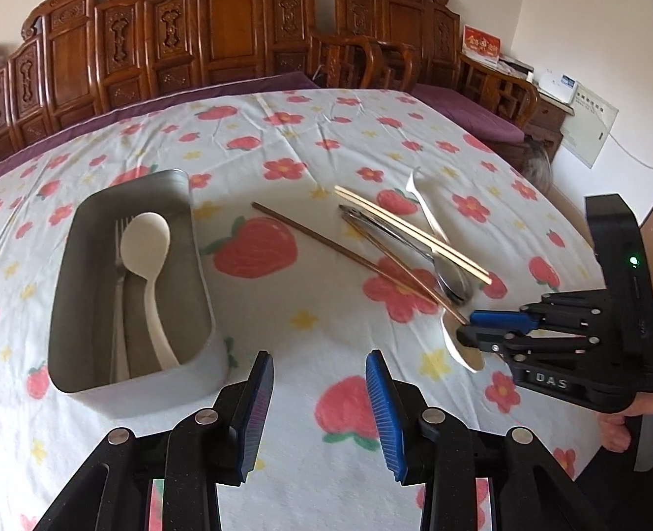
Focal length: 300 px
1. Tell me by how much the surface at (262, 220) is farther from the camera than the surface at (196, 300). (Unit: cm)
Just about 7.0 cm.
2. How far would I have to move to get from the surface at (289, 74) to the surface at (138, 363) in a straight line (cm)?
Approximately 123.2 cm.
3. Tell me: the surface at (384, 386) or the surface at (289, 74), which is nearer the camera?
The surface at (384, 386) sits closer.
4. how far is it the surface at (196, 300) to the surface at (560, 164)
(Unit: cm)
Roughly 201.0 cm in a straight line.
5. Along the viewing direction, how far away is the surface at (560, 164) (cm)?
Roughly 135.6 cm.
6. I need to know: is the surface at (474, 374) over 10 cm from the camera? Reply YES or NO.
YES
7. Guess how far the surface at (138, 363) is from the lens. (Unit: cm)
It's 18.4 cm away.
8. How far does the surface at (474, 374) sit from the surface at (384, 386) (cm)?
Around 15.5 cm, point to point.
